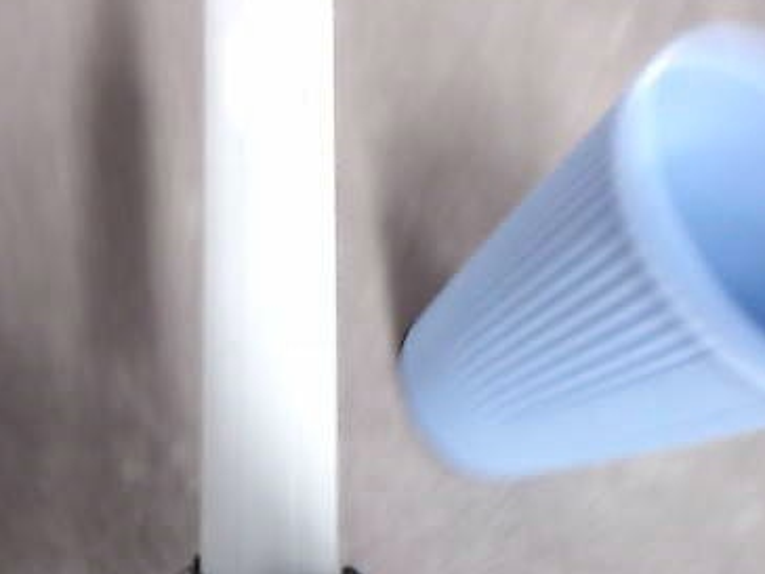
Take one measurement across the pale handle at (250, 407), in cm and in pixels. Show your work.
Physical size ≈ 1.7 cm
Edges: (202, 407), (337, 407)
Size in the image = 337 - 202 = 135 px
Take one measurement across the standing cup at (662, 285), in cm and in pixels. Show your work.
Physical size ≈ 7.4 cm
Edges: (625, 92), (693, 443)
Size in the image = √((693 - 625)² + (443 - 92)²) = 358 px
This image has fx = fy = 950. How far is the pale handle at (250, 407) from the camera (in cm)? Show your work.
Depth = focal length · physical size / size in the image = 950 · 1.7 / 135 = 12.0 cm
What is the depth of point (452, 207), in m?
0.306
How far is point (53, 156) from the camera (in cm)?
25.7
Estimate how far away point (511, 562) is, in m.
0.268
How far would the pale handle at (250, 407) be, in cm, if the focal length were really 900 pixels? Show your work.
Depth = focal length · physical size / size in the image = 900 · 1.7 / 135 = 11.3 cm
